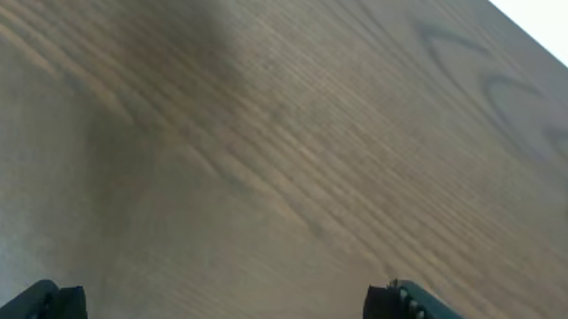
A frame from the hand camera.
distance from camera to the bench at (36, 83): 32.4 cm
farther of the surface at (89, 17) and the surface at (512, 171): The surface at (512, 171)
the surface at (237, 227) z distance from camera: 38.0 cm
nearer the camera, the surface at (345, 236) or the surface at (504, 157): The surface at (345, 236)
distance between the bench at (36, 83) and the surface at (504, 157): 45.3 cm
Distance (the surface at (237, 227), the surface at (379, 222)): 13.5 cm
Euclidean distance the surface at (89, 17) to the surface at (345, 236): 26.3 cm
